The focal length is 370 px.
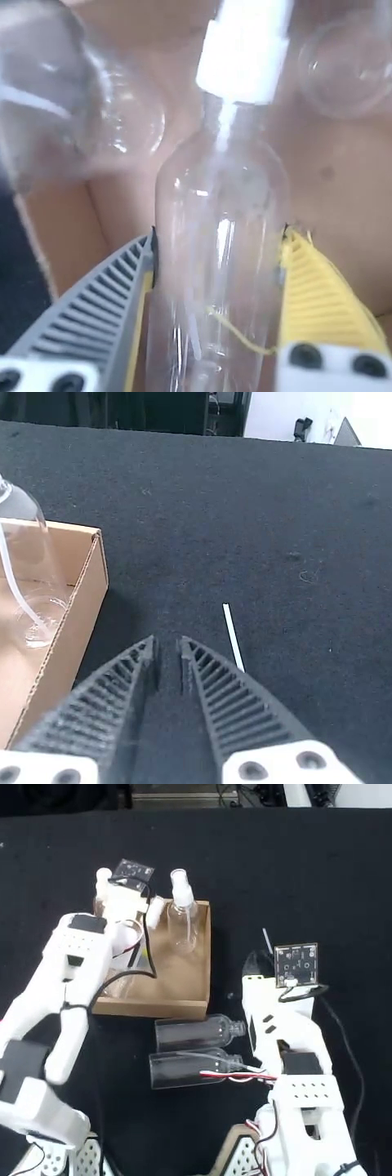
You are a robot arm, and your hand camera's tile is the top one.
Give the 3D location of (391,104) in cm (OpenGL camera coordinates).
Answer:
(8.2, 3.9, -15.5)

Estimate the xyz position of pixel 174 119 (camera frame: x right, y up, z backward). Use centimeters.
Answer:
(-1.0, 3.4, -16.4)

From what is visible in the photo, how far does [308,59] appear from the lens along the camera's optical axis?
0.15 metres

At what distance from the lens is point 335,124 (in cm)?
15.7

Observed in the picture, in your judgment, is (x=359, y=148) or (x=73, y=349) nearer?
(x=73, y=349)

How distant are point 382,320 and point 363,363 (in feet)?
0.34

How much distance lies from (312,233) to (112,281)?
0.10 m

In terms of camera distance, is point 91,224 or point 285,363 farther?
point 91,224

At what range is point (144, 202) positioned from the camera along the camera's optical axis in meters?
0.17

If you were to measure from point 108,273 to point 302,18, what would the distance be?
12.6 centimetres

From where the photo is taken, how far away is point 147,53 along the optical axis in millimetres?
162

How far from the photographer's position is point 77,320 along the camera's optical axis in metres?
0.09

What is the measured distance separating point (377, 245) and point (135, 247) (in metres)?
0.11

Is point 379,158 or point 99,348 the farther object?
point 379,158

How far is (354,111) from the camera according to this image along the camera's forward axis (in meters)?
0.16

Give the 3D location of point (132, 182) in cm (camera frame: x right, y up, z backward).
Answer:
(-2.9, 0.6, -16.9)

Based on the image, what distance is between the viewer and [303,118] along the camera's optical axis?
0.519 feet

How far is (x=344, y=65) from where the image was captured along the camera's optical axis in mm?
154

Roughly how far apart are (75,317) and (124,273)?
2.2cm

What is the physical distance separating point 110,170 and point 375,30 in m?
0.13

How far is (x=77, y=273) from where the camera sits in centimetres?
13.6
